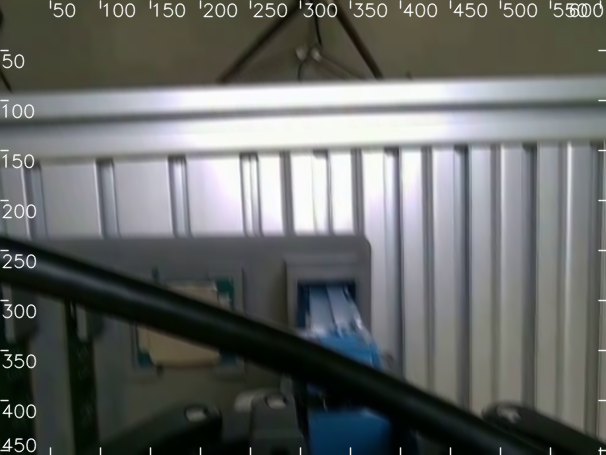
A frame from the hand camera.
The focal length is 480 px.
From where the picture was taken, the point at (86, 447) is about 253mm away.
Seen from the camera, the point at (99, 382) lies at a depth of 260mm.
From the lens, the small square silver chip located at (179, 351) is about 248mm away.
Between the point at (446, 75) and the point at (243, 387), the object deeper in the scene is the point at (446, 75).
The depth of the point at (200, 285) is 249mm.
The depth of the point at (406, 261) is 273mm.
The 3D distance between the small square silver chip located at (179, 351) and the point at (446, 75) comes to 1036mm.
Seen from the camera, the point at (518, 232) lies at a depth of 276mm.
